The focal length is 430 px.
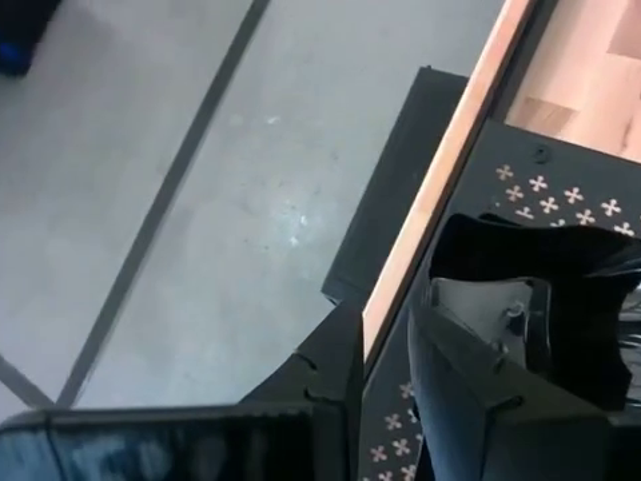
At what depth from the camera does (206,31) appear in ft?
5.557

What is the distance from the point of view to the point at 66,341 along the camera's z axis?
1.624m

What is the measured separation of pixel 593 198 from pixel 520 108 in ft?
0.652

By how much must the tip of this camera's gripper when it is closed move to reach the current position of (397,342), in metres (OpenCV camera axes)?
(0.019, 0.029, 0.096)

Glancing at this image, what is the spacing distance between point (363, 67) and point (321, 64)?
155 mm

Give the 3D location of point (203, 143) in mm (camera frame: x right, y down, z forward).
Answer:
(-415, -346, 1580)

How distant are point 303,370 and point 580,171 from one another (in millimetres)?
177

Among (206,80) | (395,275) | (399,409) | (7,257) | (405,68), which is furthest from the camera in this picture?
(7,257)

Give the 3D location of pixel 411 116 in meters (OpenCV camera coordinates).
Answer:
(0.156, -0.209, 0.726)

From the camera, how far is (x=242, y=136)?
1.523m

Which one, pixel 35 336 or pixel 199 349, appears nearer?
pixel 199 349

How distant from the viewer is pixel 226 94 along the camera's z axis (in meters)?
1.589

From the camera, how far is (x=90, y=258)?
5.454 feet

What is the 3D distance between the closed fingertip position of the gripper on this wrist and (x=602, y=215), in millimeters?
132

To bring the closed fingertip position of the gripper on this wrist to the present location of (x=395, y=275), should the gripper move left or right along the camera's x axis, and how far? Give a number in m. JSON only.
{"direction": "right", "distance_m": 0.042}

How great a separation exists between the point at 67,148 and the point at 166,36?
24.06 inches

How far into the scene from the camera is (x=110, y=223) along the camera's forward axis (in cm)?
166.3

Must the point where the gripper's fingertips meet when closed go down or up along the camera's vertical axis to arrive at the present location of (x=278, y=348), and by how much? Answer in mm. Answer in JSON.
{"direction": "down", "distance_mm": 303}

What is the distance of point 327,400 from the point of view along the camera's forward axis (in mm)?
60

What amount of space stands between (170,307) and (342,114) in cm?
85.9

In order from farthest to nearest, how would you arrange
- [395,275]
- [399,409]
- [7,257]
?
[7,257] > [395,275] > [399,409]

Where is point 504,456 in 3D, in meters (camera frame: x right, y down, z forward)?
(0.024, 0.028, 0.054)

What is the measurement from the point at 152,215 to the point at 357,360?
1640mm

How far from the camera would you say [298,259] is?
4.417ft

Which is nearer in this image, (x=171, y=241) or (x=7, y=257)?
(x=171, y=241)

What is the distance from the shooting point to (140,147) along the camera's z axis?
1.687m

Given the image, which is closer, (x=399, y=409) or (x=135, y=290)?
(x=399, y=409)
